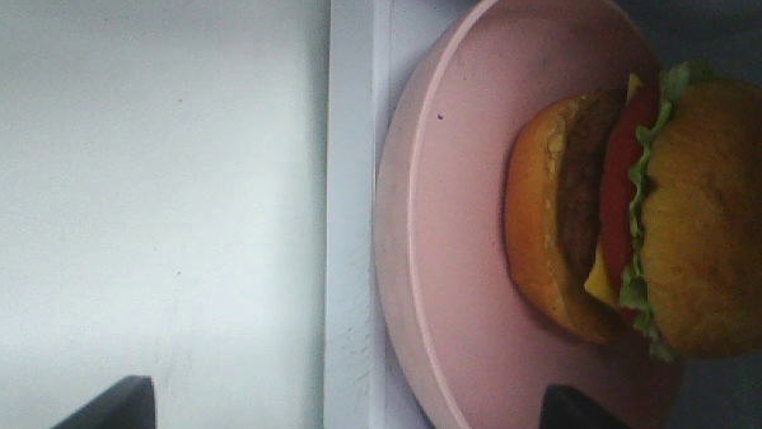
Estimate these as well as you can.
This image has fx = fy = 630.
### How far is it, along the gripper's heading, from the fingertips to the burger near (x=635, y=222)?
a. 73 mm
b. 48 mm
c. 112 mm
c. 112 mm

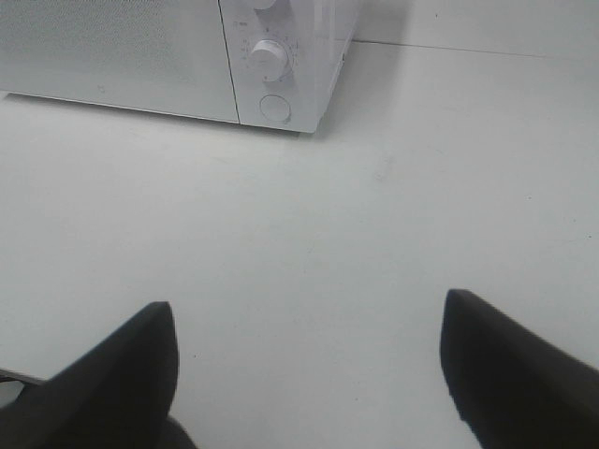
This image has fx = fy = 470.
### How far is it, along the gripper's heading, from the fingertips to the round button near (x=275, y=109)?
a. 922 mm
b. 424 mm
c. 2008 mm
b. 424 mm

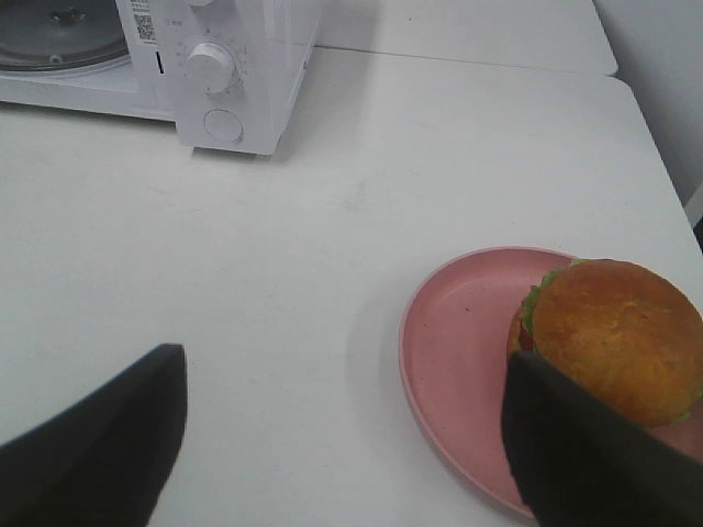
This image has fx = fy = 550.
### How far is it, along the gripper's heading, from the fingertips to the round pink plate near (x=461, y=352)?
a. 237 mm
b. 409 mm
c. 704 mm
a. 237 mm

